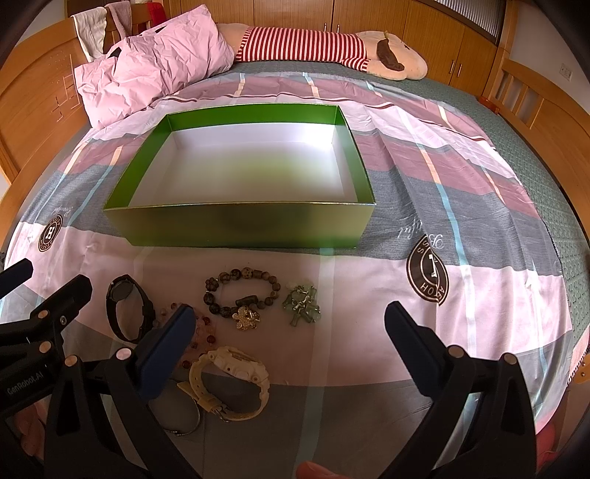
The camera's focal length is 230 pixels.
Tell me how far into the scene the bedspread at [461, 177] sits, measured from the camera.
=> I'd estimate 13 inches.
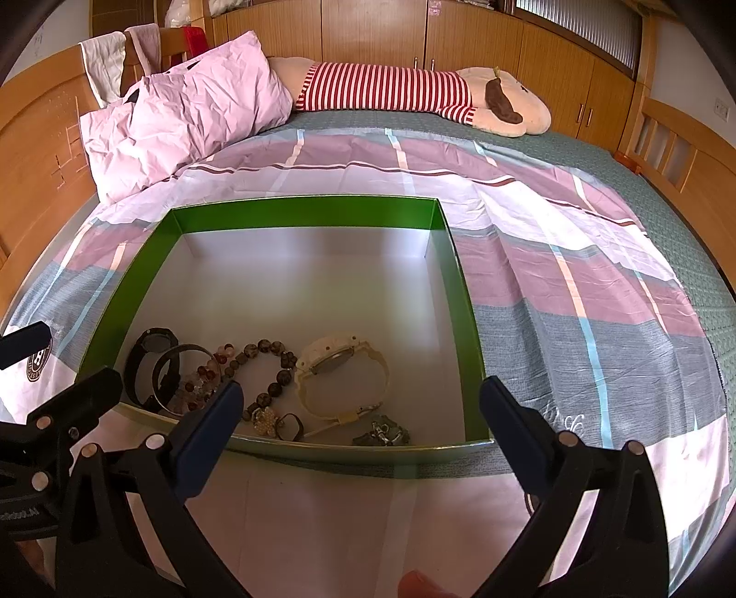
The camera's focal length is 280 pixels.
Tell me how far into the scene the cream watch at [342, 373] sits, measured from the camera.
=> I'd estimate 8 inches.
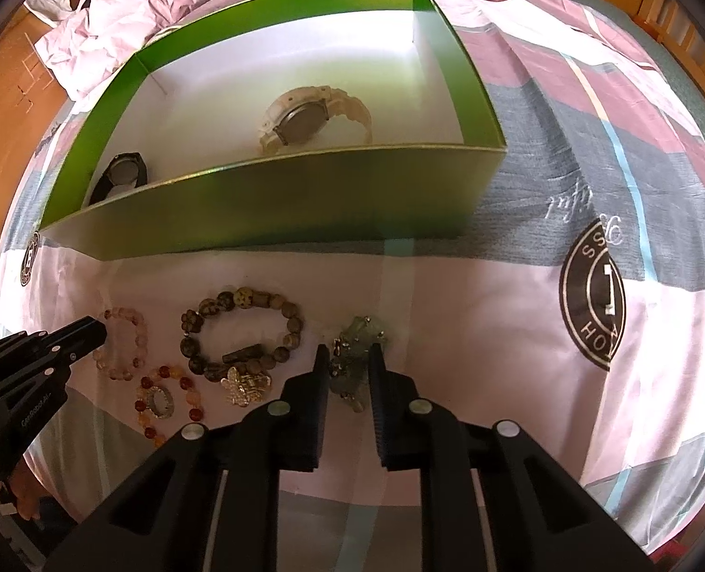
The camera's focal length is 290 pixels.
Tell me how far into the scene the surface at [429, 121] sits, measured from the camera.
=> I'd estimate 6 inches.
